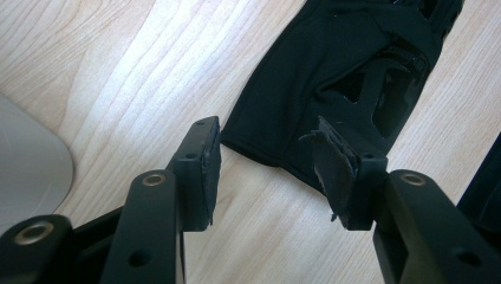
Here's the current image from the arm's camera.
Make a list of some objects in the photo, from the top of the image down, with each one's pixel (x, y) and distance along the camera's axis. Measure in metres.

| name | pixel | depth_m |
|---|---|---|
| black fabric piece | [364, 65] | 0.161 |
| white plastic object | [36, 165] | 0.119 |

